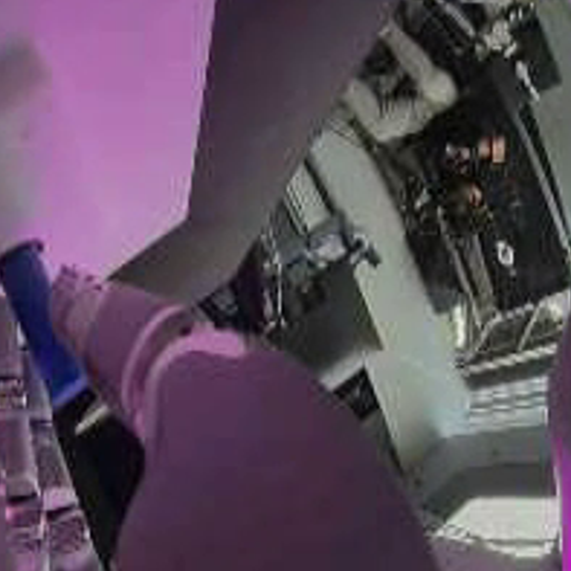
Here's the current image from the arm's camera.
For the surface at (97, 218) versus the surface at (320, 337), closer to the camera is the surface at (97, 218).
Judging by eye, the surface at (320, 311) is 5.2 feet from the camera.
The surface at (73, 256) has a depth from the camera of 0.5 feet.
The surface at (331, 352) lies at roughly 5.1 feet from the camera.
